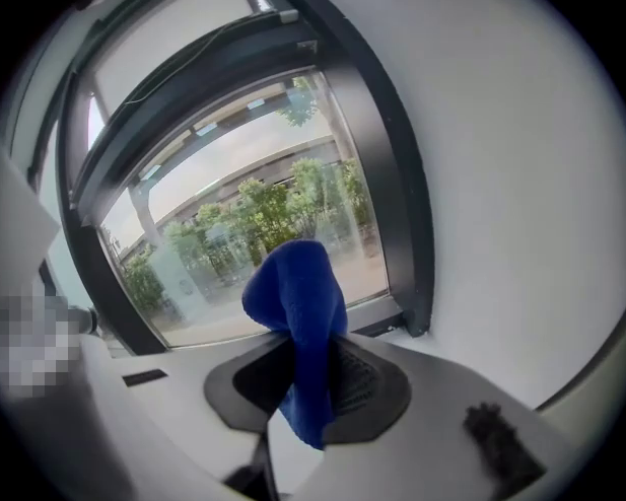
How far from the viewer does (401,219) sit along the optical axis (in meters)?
0.222

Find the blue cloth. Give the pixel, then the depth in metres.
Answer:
(295,307), 0.093 metres

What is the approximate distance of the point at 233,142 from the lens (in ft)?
0.969

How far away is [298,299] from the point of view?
9.4 cm

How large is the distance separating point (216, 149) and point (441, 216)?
47.4 centimetres

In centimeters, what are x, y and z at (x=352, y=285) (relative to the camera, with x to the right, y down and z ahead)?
(10.4, 9.2, 38.8)

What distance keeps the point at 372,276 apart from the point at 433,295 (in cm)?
15.6

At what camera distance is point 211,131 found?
0.910ft

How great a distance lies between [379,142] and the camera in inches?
7.55

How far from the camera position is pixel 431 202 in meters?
0.184

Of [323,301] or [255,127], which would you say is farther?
[255,127]

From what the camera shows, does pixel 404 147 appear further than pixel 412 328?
No

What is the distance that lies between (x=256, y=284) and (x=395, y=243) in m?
0.256

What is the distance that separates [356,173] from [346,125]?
0.101m

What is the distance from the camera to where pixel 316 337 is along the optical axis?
85 millimetres

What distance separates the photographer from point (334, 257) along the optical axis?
374 millimetres

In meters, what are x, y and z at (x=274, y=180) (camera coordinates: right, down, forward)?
(-0.088, -0.163, 0.330)

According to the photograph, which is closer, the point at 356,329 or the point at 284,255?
the point at 284,255

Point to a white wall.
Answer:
(514, 197)
